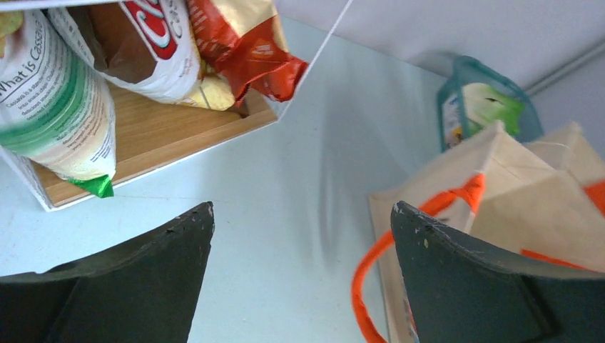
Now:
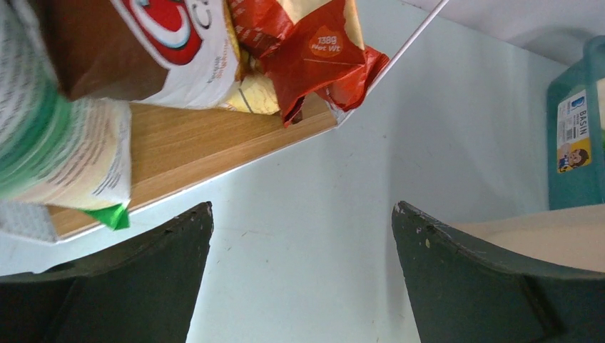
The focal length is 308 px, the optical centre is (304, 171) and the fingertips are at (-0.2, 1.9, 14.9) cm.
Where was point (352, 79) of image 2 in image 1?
[282, 72]
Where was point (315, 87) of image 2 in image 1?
[256, 76]
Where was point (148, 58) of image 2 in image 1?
[147, 51]
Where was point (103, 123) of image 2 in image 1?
[100, 105]
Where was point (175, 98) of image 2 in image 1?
[158, 85]
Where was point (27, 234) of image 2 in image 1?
[27, 198]
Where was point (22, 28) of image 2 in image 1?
[58, 30]
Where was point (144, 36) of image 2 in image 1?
[144, 36]
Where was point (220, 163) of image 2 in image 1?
[185, 148]
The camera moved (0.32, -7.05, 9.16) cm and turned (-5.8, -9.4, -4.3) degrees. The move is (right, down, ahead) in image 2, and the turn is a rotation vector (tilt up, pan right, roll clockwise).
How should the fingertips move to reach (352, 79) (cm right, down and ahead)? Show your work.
In image 1: (282, 72)
Lens distortion: small
Without the rotation = (282, 72) rotated by (5.8, 9.4, 4.3) degrees = (342, 36)
Parallax in y = 36 - 79 = -43 px
Pixels from centre = 36 - 171 = -135 px
Depth = (focal length * move down - pixels from centre * move ahead) / parallax = (308 * (-7.05) - (-135) * 9.16) / (-43) = (-2171.4 - (-1236.6)) / (-43) = -934.8 / (-43) = 21.7 cm
Right of the camera = (x - centre x) * depth / focal length = (352 - 304) * 21.7 / 308 = 3.4 cm
Down from the camera = (y - centre y) * depth / focal length = (79 - 171) * 21.7 / 308 = -6.5 cm
Offset = (right, down, depth) - fingertips = (3.4, -6.5, 21.7) - (-0.2, 1.9, 14.9) = (3.6, -8.4, 6.8) cm
Is that point where the fingertips would close? no
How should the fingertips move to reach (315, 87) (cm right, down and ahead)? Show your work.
In image 1: (256, 76)
Lens distortion: small
Without the rotation = (256, 76) rotated by (5.8, 9.4, 4.3) degrees = (315, 40)
Parallax in y = 40 - 87 = -47 px
Pixels from centre = 40 - 171 = -131 px
Depth = (focal length * move down - pixels from centre * move ahead) / parallax = (308 * (-7.05) - (-131) * 9.16) / (-47) = (-2171.4 - (-1199.96)) / (-47) = -971.44 / (-47) = 20.7 cm
Right of the camera = (x - centre x) * depth / focal length = (315 - 304) * 20.7 / 308 = 0.7 cm
Down from the camera = (y - centre y) * depth / focal length = (87 - 171) * 20.7 / 308 = -5.6 cm
Offset = (right, down, depth) - fingertips = (0.7, -5.6, 20.7) - (-0.2, 1.9, 14.9) = (0.9, -7.5, 5.8) cm
Is that point where the fingertips would close? no
